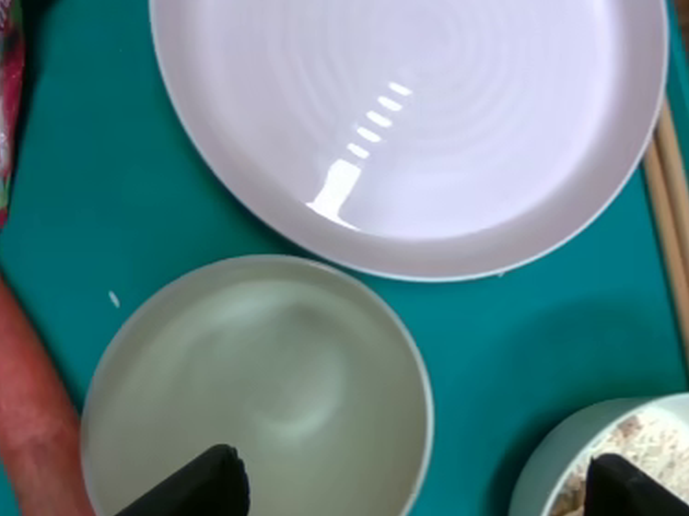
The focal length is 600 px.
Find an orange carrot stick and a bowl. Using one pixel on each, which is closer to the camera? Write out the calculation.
Orange carrot stick: pixel (30, 411), depth ~ 18.0 cm
Bowl: pixel (271, 391), depth ~ 15.4 cm
Depths: 15.4 < 18.0
Closer to the camera: bowl
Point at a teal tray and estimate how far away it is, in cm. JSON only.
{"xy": [546, 340], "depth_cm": 24.1}
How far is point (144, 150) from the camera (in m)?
0.21
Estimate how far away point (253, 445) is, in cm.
15.2
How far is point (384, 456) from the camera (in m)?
0.15
